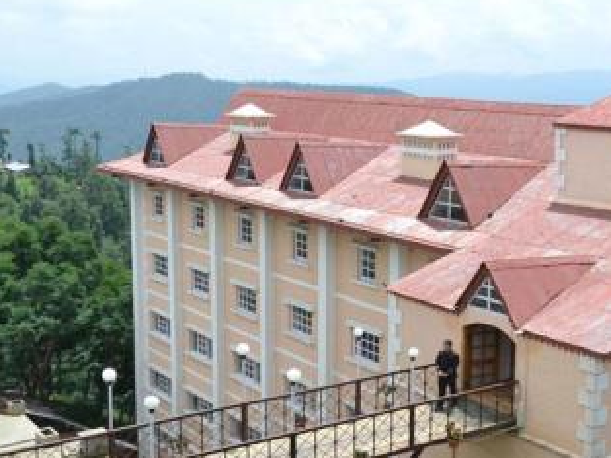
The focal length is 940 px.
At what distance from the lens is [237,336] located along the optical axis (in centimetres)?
3735

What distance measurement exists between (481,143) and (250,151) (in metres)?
8.70

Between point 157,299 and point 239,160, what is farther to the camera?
point 157,299

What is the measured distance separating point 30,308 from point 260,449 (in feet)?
102

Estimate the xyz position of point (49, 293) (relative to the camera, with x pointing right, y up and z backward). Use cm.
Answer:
(-1303, -328, -4930)

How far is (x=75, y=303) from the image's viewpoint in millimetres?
49208

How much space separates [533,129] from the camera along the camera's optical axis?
97.1 ft

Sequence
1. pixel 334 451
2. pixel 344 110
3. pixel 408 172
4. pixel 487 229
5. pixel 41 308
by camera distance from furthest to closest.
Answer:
pixel 41 308, pixel 344 110, pixel 408 172, pixel 487 229, pixel 334 451

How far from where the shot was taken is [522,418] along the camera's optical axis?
66.6 feet

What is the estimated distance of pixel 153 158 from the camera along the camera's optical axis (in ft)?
135

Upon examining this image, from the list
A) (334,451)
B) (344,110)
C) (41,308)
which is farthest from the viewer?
(41,308)

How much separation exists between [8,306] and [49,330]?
2.69m

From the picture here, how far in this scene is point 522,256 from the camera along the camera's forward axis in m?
22.4

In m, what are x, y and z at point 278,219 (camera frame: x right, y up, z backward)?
(-0.97, 0.36, -34.13)

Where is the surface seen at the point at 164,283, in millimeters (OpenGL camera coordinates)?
(-6160, -2400, -42077)

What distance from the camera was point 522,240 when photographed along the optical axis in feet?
78.1

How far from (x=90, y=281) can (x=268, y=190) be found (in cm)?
2113

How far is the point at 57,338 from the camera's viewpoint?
49549mm

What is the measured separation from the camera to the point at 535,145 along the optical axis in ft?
95.6

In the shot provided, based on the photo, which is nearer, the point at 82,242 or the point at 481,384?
the point at 481,384

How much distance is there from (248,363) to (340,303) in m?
6.84

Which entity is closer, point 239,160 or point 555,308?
point 555,308

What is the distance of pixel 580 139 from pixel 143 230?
23.9 m
